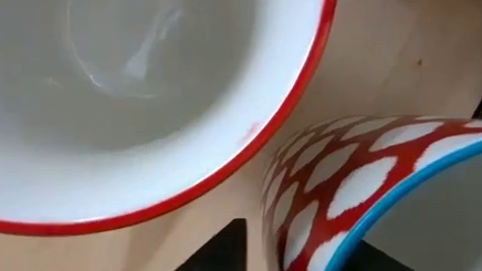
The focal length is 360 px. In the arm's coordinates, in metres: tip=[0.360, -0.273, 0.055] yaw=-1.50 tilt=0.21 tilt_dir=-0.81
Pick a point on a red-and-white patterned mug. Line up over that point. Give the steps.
Red-and-white patterned mug: at (355, 187)
Going straight down, the gripper lands at: (254, 187)
Offset right in the picture ≈ 0.007 m
Offset up in the picture ≈ 0.024 m
Picture right, in the arm's axes = (cos(yaw), sin(yaw)) = (cos(-1.50), sin(-1.50)) = (0.071, -0.997)
Picture up, in the arm's axes = (-sin(yaw), cos(yaw)) = (0.997, 0.071)
Move = offset right × picture right + offset up × picture up = 0.007 × (0.071, -0.997) + 0.024 × (0.997, 0.071) = (0.024, -0.005) m
New position = tip + move = (0.360, -0.273) + (0.024, -0.005) = (0.384, -0.278) m
Distance to move = √(0.024² + (-0.005)²) = 0.025 m
Lined up before moving (within 0.02 m)? 0.025 ≥ 0.02, so no
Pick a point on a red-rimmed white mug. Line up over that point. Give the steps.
Red-rimmed white mug: at (100, 85)
Going straight down, the gripper lands at: (254, 187)
Offset right in the picture ≈ -0.064 m
Offset up in the picture ≈ 0.046 m
Picture right, in the arm's axes = (cos(yaw), sin(yaw)) = (cos(-1.50), sin(-1.50)) = (0.071, -0.997)
Picture up, in the arm's axes = (-sin(yaw), cos(yaw)) = (0.997, 0.071)
Move = offset right × picture right + offset up × picture up = -0.064 × (0.071, -0.997) + 0.046 × (0.997, 0.071) = (0.041, 0.067) m
New position = tip + move = (0.360, -0.273) + (0.041, 0.067) = (0.401, -0.206) m
Distance to move = √(0.041² + 0.067²) = 0.079 m
Lined up before moving (within 0.02 m)? 0.079 ≥ 0.02, so no
